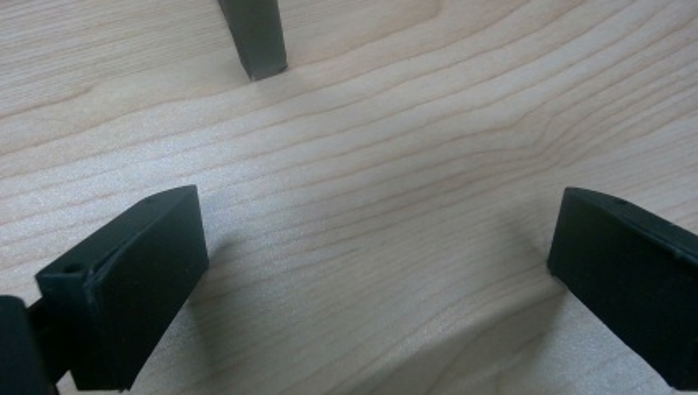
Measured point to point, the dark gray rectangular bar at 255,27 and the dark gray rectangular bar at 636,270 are 12 cm apart.
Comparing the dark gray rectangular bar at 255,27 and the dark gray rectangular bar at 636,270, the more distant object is the dark gray rectangular bar at 255,27.
